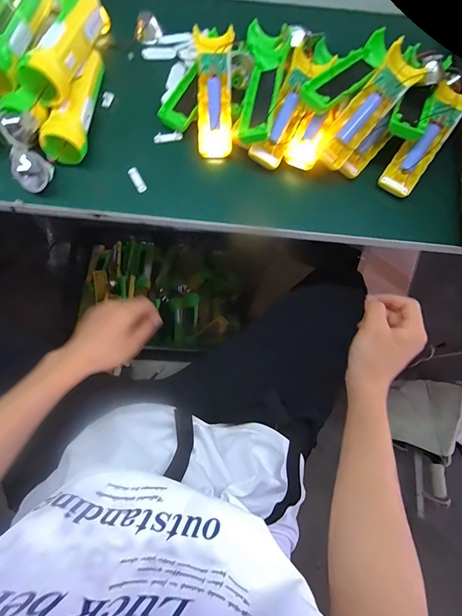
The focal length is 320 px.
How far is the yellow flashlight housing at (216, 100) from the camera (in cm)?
42.1
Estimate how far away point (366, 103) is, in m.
0.376
